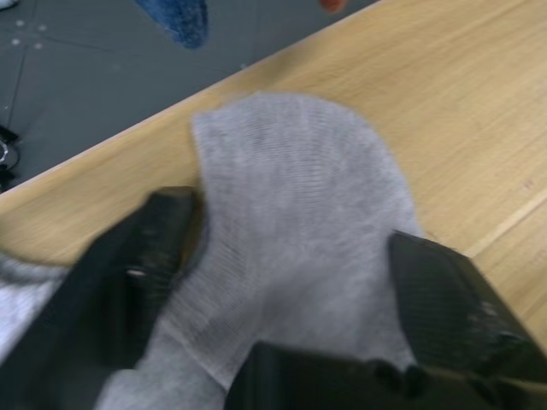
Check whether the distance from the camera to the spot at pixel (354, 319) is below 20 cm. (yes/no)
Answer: yes
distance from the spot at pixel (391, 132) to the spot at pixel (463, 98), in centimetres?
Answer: ~3.8 cm
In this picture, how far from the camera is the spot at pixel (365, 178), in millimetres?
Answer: ~112 mm
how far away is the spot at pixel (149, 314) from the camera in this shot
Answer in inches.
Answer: ~2.7 in
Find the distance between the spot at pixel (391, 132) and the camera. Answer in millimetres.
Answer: ~127 mm
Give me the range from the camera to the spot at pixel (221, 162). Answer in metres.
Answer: ~0.104 m
